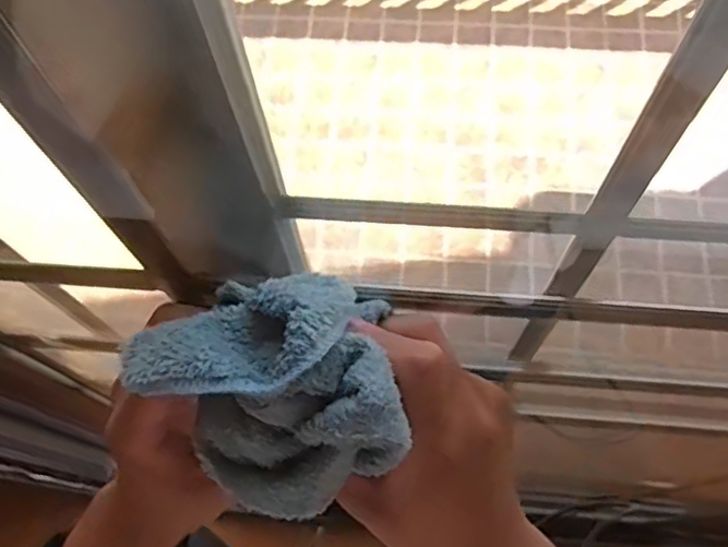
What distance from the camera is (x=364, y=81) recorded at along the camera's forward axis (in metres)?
1.80

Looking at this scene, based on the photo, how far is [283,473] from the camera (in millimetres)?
261

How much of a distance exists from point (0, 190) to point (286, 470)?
7.643 feet

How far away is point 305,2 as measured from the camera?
6.267 feet

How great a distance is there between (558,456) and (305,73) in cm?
113.7

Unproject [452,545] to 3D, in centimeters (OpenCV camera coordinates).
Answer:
(3.7, 11.5, 28.9)

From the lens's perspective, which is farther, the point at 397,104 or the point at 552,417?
the point at 397,104

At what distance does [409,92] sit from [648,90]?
608 mm

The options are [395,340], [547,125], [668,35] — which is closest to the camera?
[395,340]

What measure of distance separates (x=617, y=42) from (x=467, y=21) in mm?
412

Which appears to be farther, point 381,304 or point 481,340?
point 481,340

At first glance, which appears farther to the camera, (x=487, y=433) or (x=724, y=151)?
(x=724, y=151)

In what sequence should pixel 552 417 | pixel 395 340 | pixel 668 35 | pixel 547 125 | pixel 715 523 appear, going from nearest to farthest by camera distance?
1. pixel 395 340
2. pixel 552 417
3. pixel 715 523
4. pixel 547 125
5. pixel 668 35

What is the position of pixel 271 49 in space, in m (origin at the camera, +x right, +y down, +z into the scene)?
(-0.248, -0.598, 1.822)

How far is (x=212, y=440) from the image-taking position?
271 mm

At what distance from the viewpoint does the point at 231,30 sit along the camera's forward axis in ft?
0.73

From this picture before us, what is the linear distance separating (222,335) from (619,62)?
1.78 metres

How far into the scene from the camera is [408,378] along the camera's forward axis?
256 mm

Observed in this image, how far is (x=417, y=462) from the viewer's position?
10.53 inches

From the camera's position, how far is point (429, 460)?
0.874 ft

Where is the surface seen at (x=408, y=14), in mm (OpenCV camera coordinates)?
(124, -714, 1880)

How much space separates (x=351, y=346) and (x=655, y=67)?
1.80m

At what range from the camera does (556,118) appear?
67.96 inches
